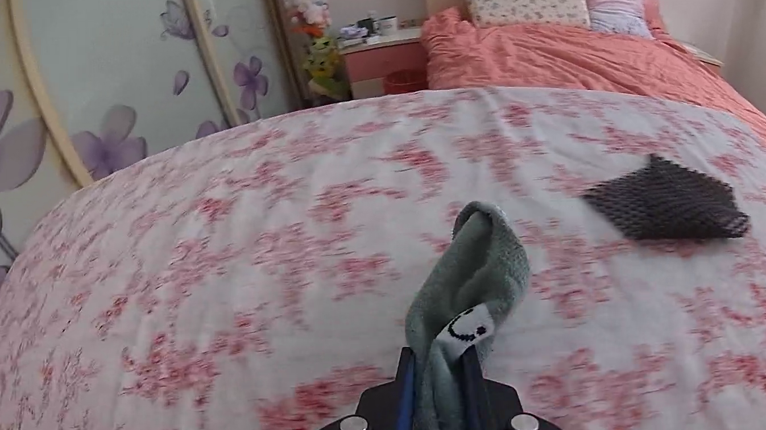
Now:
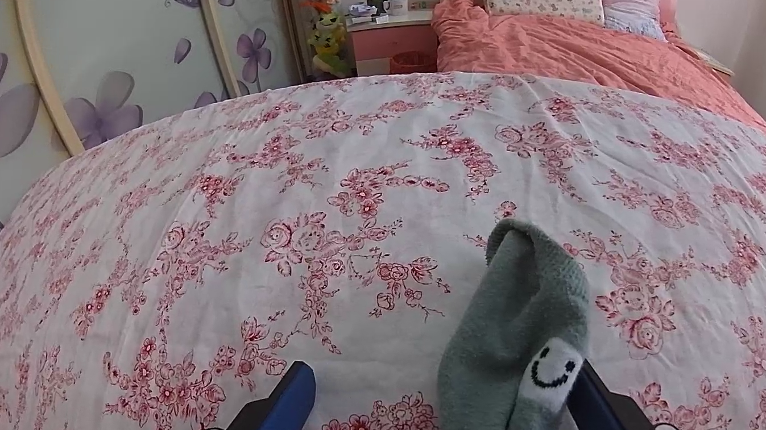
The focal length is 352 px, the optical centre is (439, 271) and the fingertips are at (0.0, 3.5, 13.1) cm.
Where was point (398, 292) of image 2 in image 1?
[358, 281]
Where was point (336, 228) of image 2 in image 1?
[311, 234]
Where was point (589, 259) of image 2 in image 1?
[527, 244]
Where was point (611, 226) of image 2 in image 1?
[549, 214]
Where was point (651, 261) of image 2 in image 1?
[589, 241]
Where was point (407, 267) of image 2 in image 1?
[366, 261]
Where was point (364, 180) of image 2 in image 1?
[336, 194]
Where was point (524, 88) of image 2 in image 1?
[483, 99]
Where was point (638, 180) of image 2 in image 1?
[584, 172]
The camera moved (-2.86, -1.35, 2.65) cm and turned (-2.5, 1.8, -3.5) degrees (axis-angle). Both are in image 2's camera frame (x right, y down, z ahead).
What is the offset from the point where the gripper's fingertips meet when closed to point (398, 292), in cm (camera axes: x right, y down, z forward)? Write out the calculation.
Same point in image 1: (358, 281)
Lens distortion: small
With the camera's turn undone = (358, 281) rotated by (2.5, -1.8, 3.5) degrees = (346, 260)
Disparity in x = 346 - 398 = -52 px
Pixels from centre = 346 - 439 = -93 px
Depth = (focal length · move right - pixels from centre · move ahead) / disparity = (352 · (-2.86) - (-93) · 2.65) / (-52) = (-1006.72 - (-246.45)) / (-52) = -760.27 / (-52) = 14.6 cm
Right of the camera = (x - centre x) · depth / focal length = (398 - 439) · 14.6 / 352 = -1.7 cm
Down from the camera = (y - centre y) · depth / focal length = (292 - 271) · 14.6 / 352 = 0.9 cm
Offset = (right, down, depth) - fingertips = (-1.7, 0.9, 14.6) - (0.0, 3.5, 13.1) = (-1.7, -2.6, 1.5) cm
If I closed now, would that point be between the fingertips? no
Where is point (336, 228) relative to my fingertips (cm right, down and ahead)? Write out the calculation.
Same point in image 1: (311, 234)
Lens distortion: too large to triangulate
Depth by eye ≈ 16.2 cm
Right of the camera ≈ -4.9 cm
Down from the camera ≈ -2.1 cm
Offset = (right, down, depth) - fingertips = (-4.9, -2.1, 16.2) - (0.0, 3.5, 13.1) = (-4.9, -5.6, 3.1) cm
If I closed now, would that point be between the fingertips? no
